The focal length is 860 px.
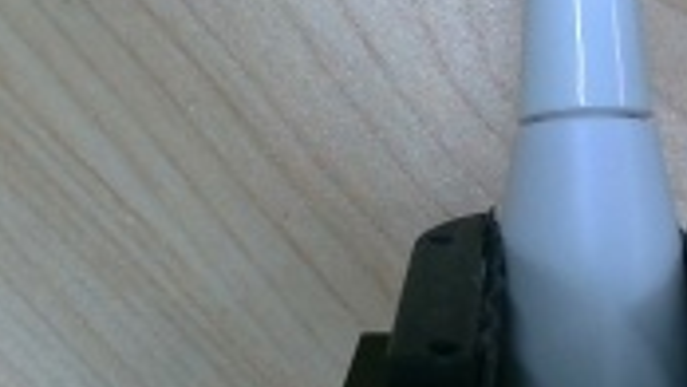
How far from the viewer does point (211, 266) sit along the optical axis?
122 mm

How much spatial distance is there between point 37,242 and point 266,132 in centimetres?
3.5

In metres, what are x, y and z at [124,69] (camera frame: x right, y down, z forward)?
(-0.029, -0.017, 0.128)

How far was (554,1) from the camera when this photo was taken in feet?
0.287

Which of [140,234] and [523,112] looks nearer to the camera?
[523,112]

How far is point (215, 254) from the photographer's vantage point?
0.122 metres

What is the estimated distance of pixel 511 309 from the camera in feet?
0.287

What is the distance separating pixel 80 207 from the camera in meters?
0.127

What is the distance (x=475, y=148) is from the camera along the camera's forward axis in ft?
0.380

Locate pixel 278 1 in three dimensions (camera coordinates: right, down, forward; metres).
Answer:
(-0.008, -0.026, 0.124)

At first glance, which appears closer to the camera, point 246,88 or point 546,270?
point 546,270

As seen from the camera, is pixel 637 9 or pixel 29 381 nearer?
pixel 637 9

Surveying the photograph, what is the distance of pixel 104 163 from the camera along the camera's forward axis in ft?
0.417

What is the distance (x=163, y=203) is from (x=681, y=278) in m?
0.071

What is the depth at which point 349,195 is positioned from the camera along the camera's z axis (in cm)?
11.9

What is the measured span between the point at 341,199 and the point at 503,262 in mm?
34

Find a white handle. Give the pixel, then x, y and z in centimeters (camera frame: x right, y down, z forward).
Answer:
(586, 353), at (2.4, 1.6, 8.2)

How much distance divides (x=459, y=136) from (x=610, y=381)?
0.148ft
